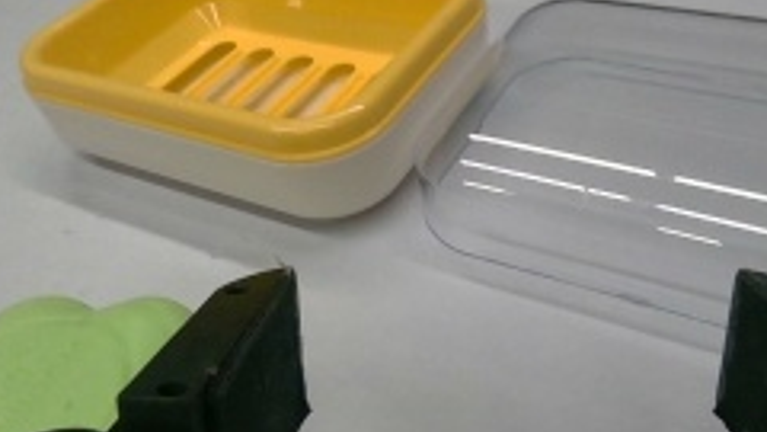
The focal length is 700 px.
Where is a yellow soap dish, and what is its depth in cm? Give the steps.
Location: (266, 68)
Opposite edges: (24, 52), (469, 98)
Size in the image = sqrt((469 - 24)^2 + (98 - 52)^2) = 447 px
Actual size: about 13.7 cm
Distance = focal length * actual size / size in the image = 700 * 13.7 / 447 = 21.5 cm
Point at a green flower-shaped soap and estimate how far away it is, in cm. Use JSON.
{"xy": [55, 356], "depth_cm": 13.0}
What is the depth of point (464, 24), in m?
0.198
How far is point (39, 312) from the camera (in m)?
0.141
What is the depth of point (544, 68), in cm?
23.0
